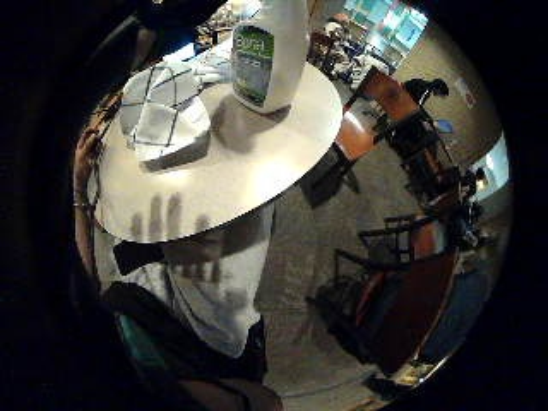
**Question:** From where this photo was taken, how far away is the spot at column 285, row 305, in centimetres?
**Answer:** 79.6cm, roughly.

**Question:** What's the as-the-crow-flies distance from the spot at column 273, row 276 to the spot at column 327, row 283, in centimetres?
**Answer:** I get 48.1cm.

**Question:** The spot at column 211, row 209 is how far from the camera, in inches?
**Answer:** About 4.5in from the camera.

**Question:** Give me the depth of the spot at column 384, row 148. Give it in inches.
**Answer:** It's 63.3in away.

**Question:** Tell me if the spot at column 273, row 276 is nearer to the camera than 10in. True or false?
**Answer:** false

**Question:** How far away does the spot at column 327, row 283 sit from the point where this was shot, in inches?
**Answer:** It's about 35.7in away.

